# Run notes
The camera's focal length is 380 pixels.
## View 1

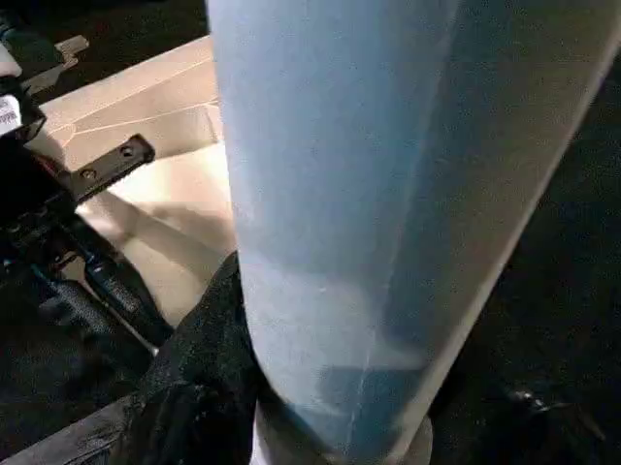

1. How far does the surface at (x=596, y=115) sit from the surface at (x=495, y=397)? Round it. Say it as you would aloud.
Fifteen inches.
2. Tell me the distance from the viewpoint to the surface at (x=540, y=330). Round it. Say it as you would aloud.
Eight inches.
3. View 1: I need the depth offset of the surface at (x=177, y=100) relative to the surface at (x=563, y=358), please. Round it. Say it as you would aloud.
Seven inches.
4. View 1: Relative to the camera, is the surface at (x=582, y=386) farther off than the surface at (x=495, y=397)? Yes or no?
Yes.
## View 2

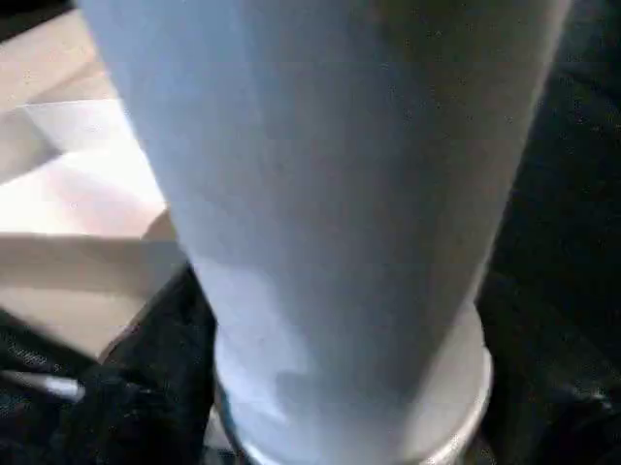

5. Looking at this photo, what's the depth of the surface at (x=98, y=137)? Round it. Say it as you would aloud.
Ten inches.
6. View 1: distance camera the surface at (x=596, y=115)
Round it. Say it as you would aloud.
Fourteen inches.
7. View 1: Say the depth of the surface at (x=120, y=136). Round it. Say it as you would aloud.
Twelve inches.
